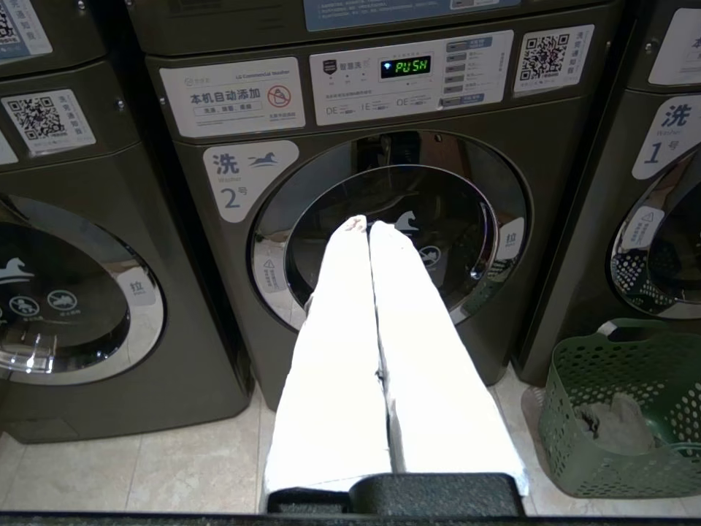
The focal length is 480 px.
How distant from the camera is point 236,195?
2.656ft

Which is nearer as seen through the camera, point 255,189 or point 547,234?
point 255,189

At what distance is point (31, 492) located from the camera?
123.5cm

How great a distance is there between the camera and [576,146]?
0.859 m

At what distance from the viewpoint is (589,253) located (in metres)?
1.018

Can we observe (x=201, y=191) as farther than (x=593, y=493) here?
No

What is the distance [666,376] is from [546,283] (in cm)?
40.7

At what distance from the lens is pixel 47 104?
0.663 meters

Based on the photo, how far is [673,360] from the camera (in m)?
1.174

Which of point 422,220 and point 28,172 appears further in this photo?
point 422,220

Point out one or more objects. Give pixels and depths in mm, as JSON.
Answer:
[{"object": "pale clothes", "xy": [615, 427], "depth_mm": 1175}, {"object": "green laundry basket", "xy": [659, 409], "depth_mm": 1276}]

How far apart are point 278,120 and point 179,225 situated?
30.6 cm

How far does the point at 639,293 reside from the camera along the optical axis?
1.091 m

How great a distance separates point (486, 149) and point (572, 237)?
13.11 inches

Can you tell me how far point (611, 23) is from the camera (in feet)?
2.314

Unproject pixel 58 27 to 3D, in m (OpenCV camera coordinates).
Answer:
(-0.381, -0.307, 0.603)

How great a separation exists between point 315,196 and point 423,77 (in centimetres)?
26.3

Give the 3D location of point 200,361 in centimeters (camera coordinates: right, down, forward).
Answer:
(-36.6, 24.1, 114.9)
